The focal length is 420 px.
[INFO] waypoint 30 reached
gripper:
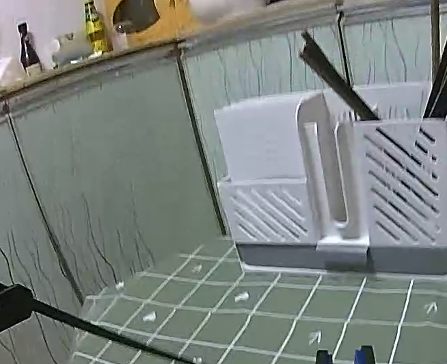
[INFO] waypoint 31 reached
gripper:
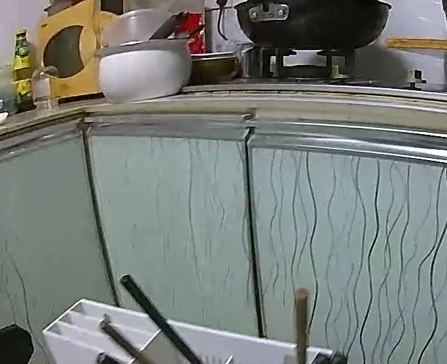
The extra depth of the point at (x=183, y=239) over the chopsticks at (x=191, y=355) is 50 cm.
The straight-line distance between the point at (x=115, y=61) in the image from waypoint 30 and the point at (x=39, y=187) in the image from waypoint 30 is 32 cm.
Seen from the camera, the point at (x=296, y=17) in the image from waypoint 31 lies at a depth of 73 cm.
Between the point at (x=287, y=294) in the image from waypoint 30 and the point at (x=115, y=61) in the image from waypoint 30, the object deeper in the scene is the point at (x=115, y=61) in the image from waypoint 30.
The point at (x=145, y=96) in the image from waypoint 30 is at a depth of 98 cm.
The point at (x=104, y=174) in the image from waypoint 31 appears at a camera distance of 89 cm.
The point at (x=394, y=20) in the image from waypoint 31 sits 96 cm from the camera.
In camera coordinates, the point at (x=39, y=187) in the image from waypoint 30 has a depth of 81 cm.
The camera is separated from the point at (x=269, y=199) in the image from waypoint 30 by 43 cm.
